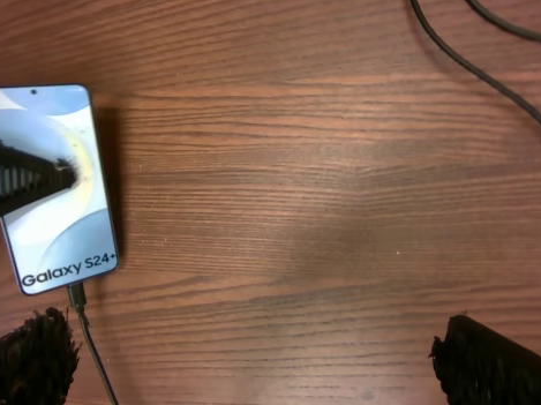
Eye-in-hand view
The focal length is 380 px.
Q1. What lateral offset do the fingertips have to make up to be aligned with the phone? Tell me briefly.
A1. Around 169 millimetres left.

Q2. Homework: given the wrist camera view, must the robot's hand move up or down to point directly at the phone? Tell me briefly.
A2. It has to go up to point at the phone.

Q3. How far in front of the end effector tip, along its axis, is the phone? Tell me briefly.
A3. 198 millimetres in the pointing direction.

